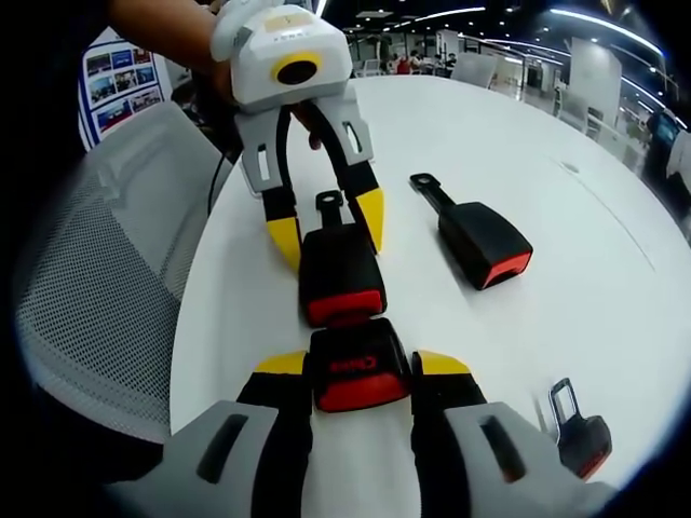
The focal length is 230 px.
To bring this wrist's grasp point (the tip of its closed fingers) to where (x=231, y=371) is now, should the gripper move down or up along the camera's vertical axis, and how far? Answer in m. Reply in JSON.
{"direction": "down", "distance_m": 0.019}

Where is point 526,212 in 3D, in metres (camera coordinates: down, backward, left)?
(-0.045, -0.194, -0.190)

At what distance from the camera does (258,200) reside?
0.261 metres

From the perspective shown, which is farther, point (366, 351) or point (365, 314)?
point (365, 314)

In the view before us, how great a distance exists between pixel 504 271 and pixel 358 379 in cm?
12.1

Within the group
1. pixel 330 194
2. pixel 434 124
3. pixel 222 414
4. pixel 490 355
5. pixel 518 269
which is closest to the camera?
pixel 222 414

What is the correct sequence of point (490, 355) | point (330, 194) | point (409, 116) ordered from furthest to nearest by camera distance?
1. point (409, 116)
2. point (330, 194)
3. point (490, 355)

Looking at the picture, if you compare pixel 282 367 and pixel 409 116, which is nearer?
pixel 282 367

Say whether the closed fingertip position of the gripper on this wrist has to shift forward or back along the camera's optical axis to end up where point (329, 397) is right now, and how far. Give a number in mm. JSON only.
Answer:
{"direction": "back", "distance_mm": 33}

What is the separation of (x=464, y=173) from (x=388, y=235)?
0.152 metres

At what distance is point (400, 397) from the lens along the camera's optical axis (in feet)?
0.309

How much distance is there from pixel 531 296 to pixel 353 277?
0.451 feet

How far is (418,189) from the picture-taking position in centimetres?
23.4

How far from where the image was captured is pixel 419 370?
0.093 meters

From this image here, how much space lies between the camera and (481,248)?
13.6 cm

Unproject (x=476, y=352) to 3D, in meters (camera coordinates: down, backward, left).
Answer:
(0.062, -0.117, -0.077)

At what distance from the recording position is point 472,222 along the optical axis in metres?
0.154

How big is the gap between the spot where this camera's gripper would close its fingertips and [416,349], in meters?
0.035

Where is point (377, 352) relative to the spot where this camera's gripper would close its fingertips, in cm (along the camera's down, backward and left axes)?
(-1.3, 2.1, -0.8)

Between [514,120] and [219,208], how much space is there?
2.437ft

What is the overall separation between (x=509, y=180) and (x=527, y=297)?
0.585 feet

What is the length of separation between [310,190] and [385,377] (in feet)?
0.719

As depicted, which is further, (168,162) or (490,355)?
(168,162)

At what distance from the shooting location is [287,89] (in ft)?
0.355

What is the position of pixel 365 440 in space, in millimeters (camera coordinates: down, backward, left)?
(102, -93, -7)

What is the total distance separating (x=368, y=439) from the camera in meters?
0.093

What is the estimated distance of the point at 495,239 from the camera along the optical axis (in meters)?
0.139
